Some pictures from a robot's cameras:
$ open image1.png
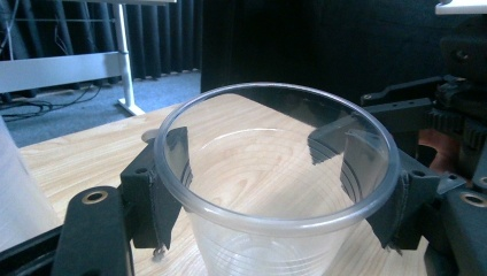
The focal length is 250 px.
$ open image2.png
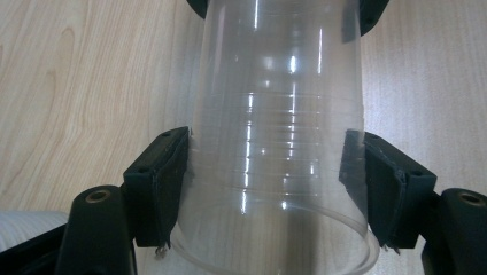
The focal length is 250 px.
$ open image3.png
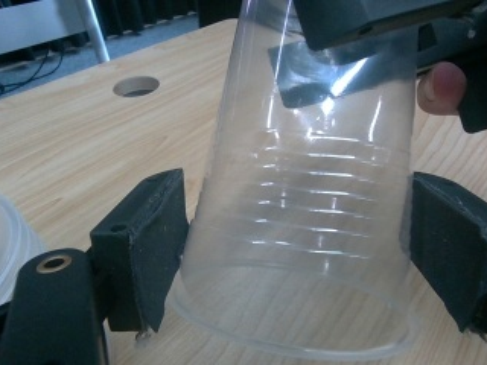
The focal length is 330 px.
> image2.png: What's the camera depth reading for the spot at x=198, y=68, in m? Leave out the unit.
0.18
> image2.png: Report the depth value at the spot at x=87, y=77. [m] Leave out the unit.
0.19
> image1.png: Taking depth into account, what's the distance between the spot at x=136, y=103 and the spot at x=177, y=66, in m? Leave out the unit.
0.79
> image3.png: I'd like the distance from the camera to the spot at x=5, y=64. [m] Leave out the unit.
1.81
